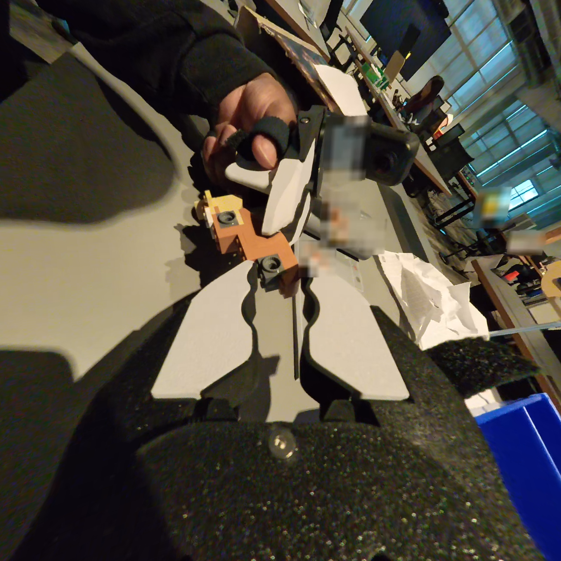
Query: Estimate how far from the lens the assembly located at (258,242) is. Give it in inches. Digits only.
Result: 5.9
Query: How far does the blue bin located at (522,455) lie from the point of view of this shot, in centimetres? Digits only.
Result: 26.9
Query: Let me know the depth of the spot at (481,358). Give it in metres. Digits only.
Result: 0.107
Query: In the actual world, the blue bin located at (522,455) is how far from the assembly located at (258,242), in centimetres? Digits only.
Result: 38.5
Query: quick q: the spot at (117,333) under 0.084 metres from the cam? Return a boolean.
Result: False
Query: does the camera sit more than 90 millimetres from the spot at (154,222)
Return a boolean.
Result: True
